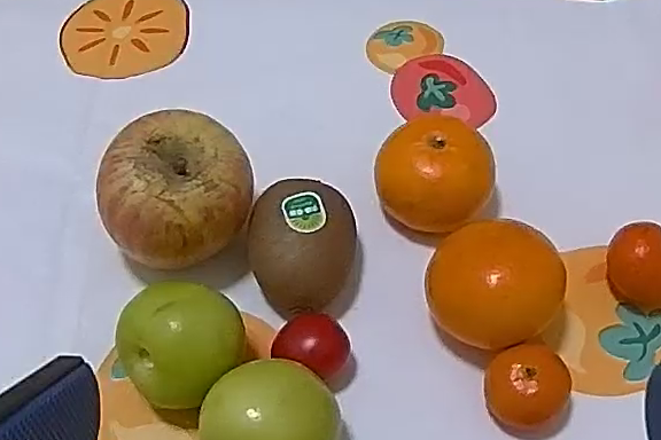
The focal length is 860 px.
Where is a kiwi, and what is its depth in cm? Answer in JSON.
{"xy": [301, 244], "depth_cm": 37.6}
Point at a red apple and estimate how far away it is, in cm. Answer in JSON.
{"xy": [173, 204], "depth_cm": 36.2}
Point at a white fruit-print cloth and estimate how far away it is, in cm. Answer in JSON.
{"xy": [6, 144], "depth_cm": 44.9}
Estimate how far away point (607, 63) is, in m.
0.514
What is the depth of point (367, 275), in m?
0.410
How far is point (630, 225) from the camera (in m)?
0.403
